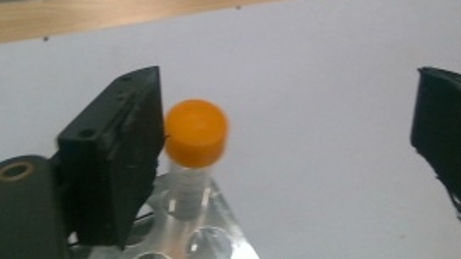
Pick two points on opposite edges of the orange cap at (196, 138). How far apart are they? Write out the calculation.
Actual size ~ 2.3 cm
Edge pixels: (196, 99), (196, 166)
Size in the image = 166 - 99 = 67 px
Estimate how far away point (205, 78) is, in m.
0.324
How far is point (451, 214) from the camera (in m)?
0.262
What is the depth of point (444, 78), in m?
0.088
